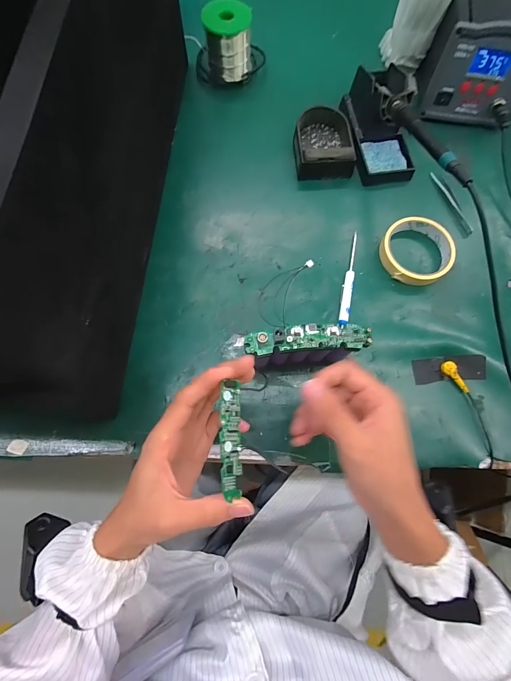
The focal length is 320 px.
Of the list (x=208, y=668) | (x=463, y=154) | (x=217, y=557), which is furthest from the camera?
(x=463, y=154)

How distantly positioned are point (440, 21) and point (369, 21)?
6.93 inches

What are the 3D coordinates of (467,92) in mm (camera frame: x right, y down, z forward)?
(300, -350, 455)

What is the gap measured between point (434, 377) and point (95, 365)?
0.365 metres

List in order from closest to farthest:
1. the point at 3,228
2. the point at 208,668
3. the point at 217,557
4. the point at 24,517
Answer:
the point at 3,228 < the point at 208,668 < the point at 217,557 < the point at 24,517

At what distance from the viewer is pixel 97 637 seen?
0.256 m

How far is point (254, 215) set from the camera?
17.03 inches

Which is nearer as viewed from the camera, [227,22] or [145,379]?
[145,379]

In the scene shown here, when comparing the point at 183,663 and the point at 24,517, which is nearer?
the point at 183,663

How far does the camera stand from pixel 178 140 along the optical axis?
474mm

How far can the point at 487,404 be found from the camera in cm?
36.8

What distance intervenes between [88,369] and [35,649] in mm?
217

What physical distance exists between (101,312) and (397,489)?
10.88 inches

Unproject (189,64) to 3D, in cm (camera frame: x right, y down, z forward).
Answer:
(-10.3, -43.2, 50.5)

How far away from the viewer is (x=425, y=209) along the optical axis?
1.504 ft

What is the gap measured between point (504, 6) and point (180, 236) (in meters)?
0.513

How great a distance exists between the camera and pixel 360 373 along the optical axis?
259 millimetres

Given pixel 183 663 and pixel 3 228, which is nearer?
pixel 3 228

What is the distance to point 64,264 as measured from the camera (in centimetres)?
21.2

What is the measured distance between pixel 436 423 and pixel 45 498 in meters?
1.839

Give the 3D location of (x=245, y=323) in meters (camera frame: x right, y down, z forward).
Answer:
(-0.012, -0.020, 0.390)

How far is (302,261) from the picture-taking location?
0.416 m

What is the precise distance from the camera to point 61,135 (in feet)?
0.669
